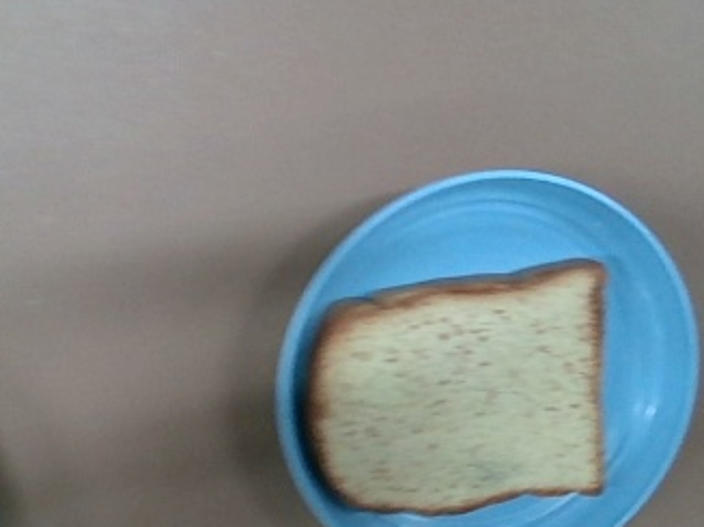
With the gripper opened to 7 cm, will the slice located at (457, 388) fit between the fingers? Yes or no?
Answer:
no
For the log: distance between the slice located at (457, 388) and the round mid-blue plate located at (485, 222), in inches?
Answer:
3.0
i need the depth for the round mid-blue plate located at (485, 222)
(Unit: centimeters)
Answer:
38.4
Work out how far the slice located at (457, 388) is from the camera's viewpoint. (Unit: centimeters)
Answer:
38.2
